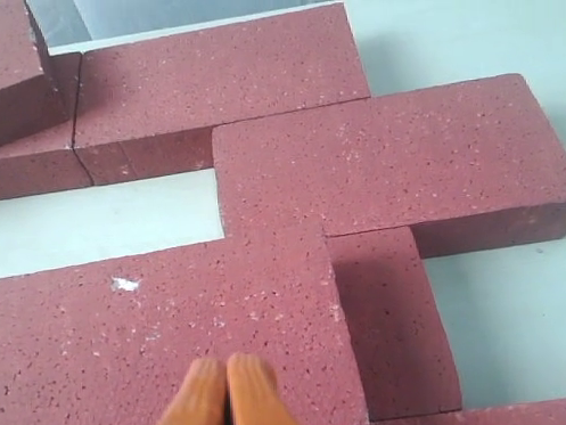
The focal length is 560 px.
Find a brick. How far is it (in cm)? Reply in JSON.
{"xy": [154, 97], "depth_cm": 46.7}
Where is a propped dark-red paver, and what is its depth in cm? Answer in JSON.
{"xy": [47, 370], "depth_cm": 29.7}
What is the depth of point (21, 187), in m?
0.488
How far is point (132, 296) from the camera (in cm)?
31.3
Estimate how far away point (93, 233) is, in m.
0.466
